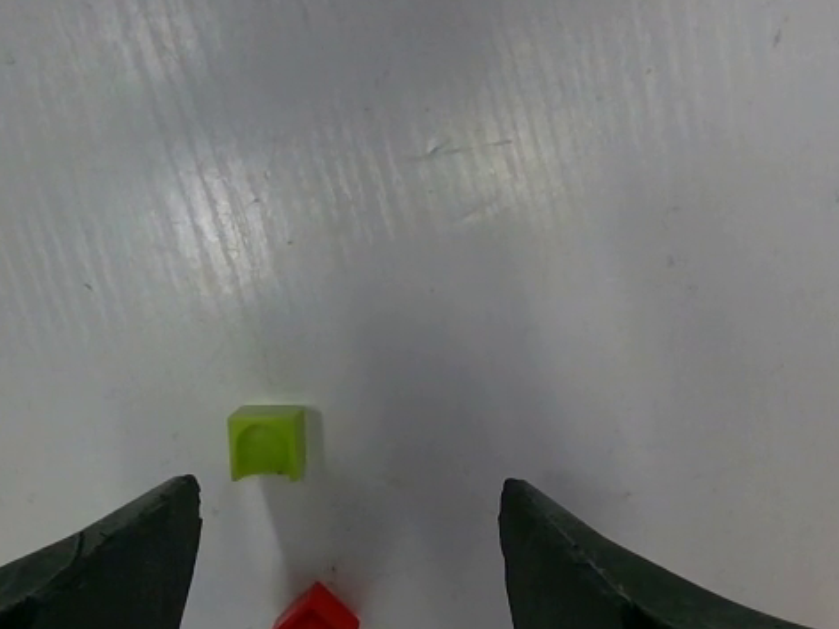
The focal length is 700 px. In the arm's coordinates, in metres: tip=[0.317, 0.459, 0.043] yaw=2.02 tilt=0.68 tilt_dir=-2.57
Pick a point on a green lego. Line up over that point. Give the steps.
Green lego: pixel (269, 432)
Spot straight below the gripper: (361, 460)
Error right in the image ≈ -0.021 m
Error up in the image ≈ 0.009 m
Image right, in the arm's axes = (cos(yaw), sin(yaw)) = (cos(2.02), sin(2.02)) = (-0.434, 0.901)
Image up, in the arm's axes = (-sin(yaw), cos(yaw)) = (-0.901, -0.434)
Move = error right × image right + error up × image up = -0.021 × (-0.434, 0.901) + 0.009 × (-0.901, -0.434) = (0.001, -0.023) m
Goal = tip + move = (0.317, 0.459) + (0.001, -0.023) = (0.318, 0.436) m
Length of the move = √(0.001² + (-0.023)²) = 0.023 m
Lined up to begin with (within 0.02 m)? 0.023 ≥ 0.02, so no
